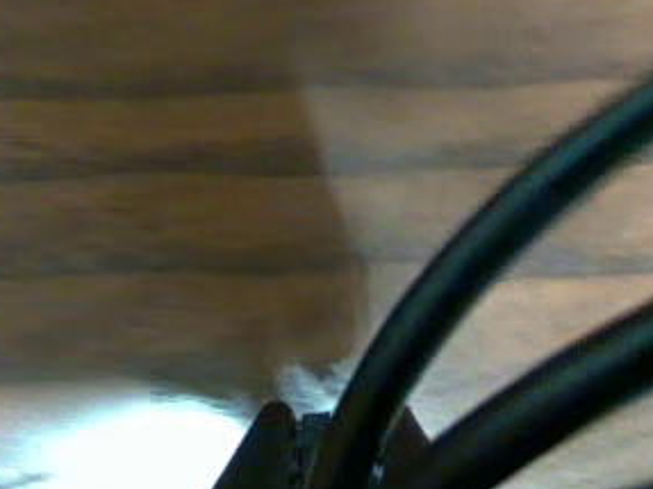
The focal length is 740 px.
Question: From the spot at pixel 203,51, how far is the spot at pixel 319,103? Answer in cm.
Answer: about 1.6 centimeters

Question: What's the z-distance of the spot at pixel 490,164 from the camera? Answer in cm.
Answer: about 10.4 centimeters

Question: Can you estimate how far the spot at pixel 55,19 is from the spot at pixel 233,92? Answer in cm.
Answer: about 2.2 centimeters

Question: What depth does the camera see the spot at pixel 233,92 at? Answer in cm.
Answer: about 9.2 centimeters

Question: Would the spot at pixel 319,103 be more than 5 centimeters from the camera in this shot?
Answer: yes

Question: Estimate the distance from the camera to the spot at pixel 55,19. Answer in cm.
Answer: about 8.5 centimeters

